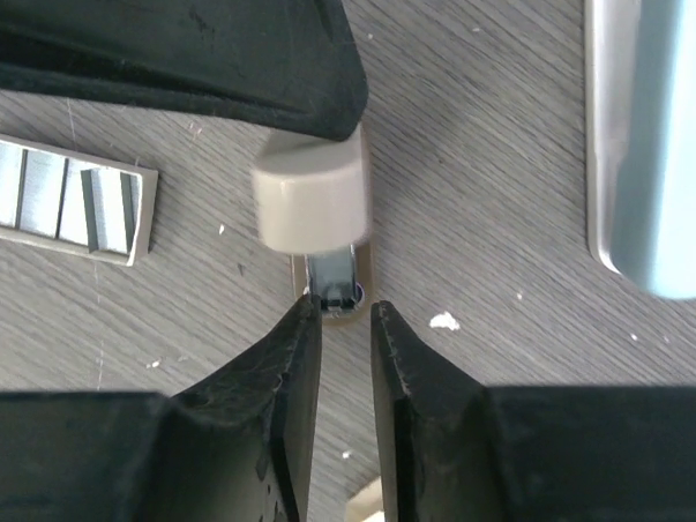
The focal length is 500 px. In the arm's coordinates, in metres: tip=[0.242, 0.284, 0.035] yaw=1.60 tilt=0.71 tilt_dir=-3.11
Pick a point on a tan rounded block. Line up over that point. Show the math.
Tan rounded block: at (311, 172)
Spot straight below the gripper: (345, 297)
Error right in the picture ≈ -0.006 m
Error up in the picture ≈ 0.041 m
Picture right, in the arm's axes = (cos(yaw), sin(yaw)) = (cos(1.60), sin(1.60)) = (-0.029, 1.000)
Picture up, in the arm's axes = (-sin(yaw), cos(yaw)) = (-1.000, -0.029)
Move = error right × picture right + error up × picture up = -0.006 × (-0.029, 1.000) + 0.041 × (-1.000, -0.029) = (-0.041, -0.007) m
Goal = tip + move = (0.242, 0.284) + (-0.041, -0.007) = (0.201, 0.277) m
Length of the move = √((-0.041)² + (-0.007)²) = 0.042 m
Lined up to begin with (within 0.02 m)? 0.042 ≥ 0.02, so no
